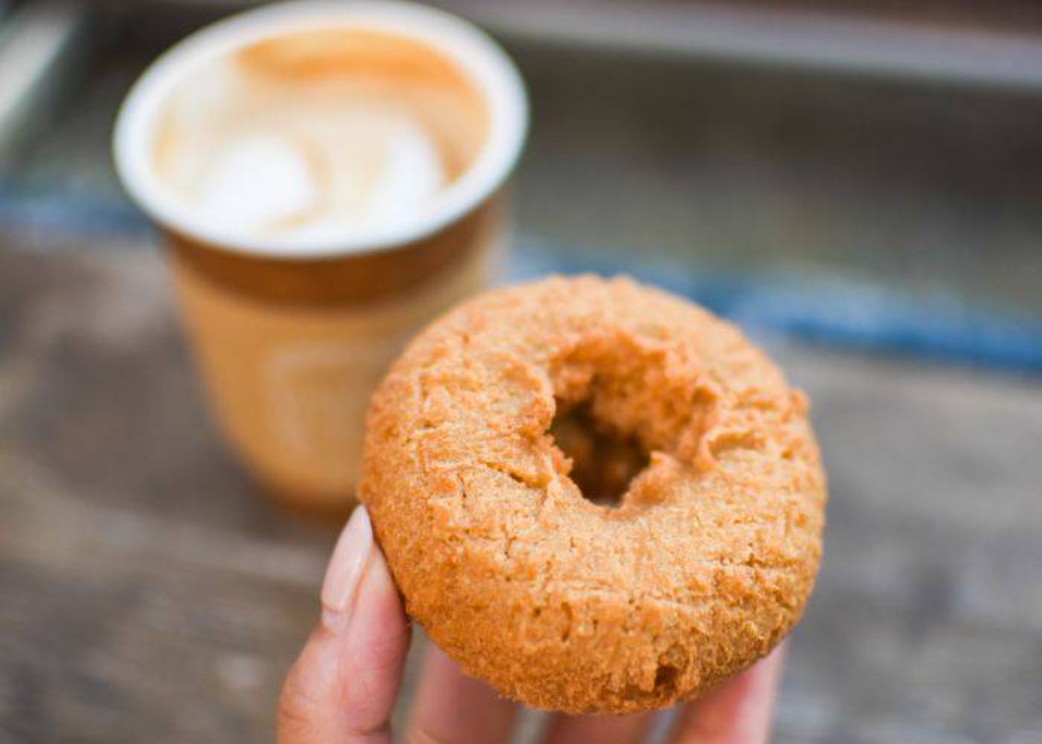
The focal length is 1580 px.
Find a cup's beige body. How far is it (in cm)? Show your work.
Location: (317, 344)
Edges: (219, 421), (502, 198)
Apparent size = √((502 − 219)² + (421 − 198)²) = 360 px
Real size ≈ 7.4 cm
Distance = focal length × real size / apparent size = 1580 × 7.4 / 360 = 32.5 cm
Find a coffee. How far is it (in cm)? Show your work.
Location: (317, 136)
Edges: (154, 154), (484, 115)
Apparent size = √((484 − 154)² + (154 − 115)²) = 332 px
Real size ≈ 7.2 cm
Distance = focal length × real size / apparent size = 1580 × 7.2 / 332 = 34.3 cm
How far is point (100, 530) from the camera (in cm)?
36.9
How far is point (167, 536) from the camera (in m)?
0.370
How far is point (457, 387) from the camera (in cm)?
25.7
